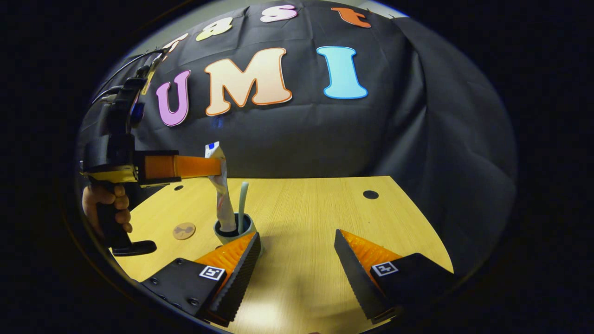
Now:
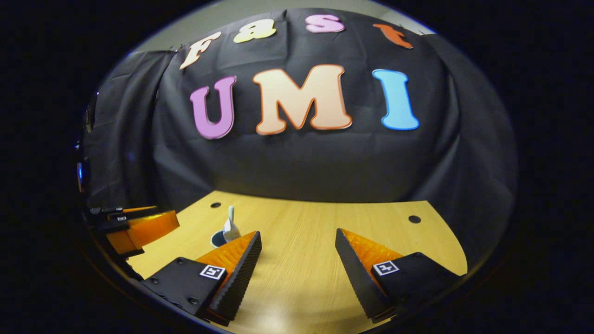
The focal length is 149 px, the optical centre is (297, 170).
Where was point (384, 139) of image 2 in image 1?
[327, 109]
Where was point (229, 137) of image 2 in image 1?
[186, 122]
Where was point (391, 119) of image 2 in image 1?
[334, 89]
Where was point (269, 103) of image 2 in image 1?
[217, 88]
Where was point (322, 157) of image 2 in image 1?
[264, 132]
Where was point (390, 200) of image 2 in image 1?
[345, 174]
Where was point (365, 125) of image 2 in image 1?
[306, 97]
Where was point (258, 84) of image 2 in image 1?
[208, 73]
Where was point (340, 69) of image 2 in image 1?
[282, 50]
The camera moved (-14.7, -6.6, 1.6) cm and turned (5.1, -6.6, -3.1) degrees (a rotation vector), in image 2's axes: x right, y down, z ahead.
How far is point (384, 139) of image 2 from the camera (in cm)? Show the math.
Match in image 1: (327, 109)
Lens distortion: too large to triangulate
Depth: about 46.9 cm
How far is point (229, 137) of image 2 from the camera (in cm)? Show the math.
Match in image 1: (186, 122)
Lens distortion: too large to triangulate
Depth: about 58.5 cm
